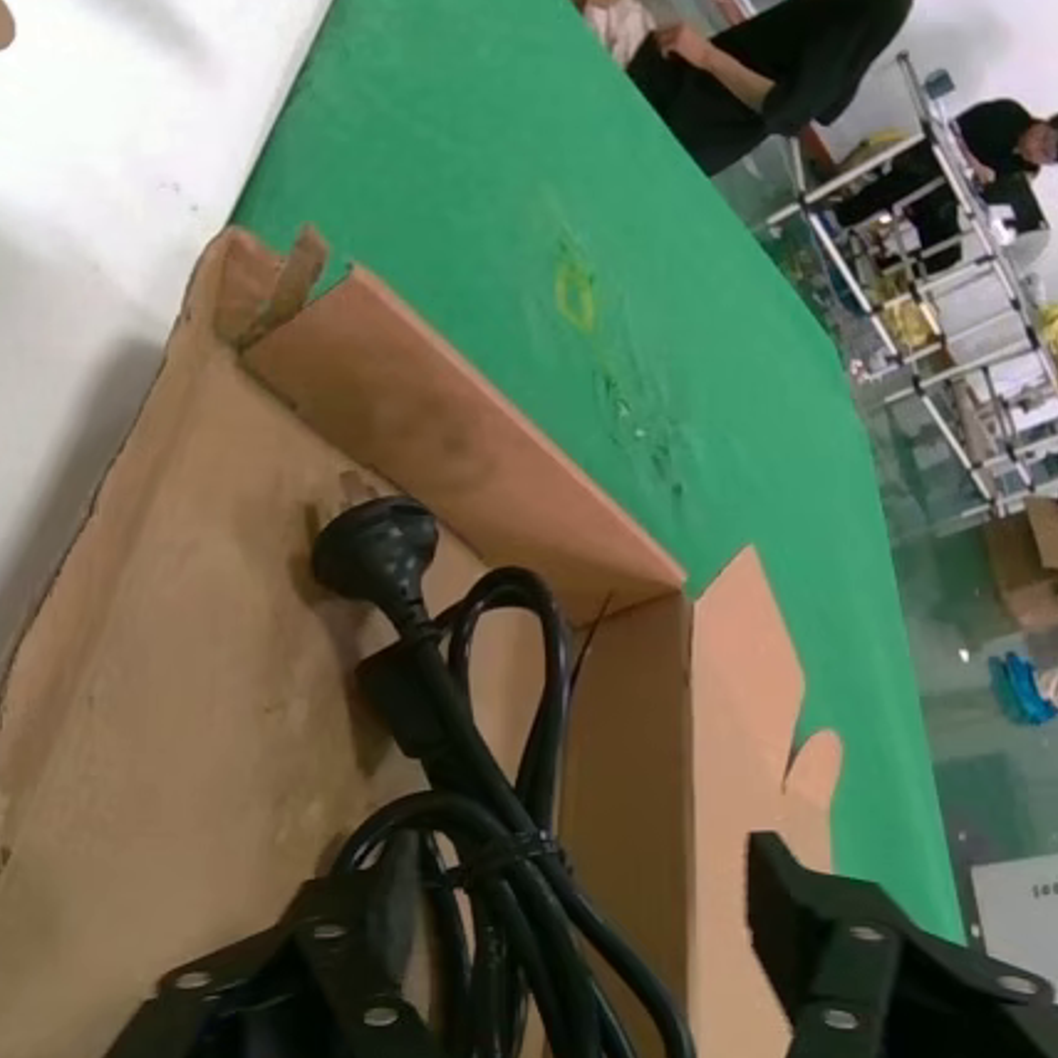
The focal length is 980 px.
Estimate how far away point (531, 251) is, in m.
0.483
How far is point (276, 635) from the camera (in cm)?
26.8
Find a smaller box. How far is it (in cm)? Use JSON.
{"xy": [1044, 585], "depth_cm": 483.5}
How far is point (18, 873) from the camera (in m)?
0.194
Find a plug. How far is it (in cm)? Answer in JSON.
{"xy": [372, 553], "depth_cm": 27.1}
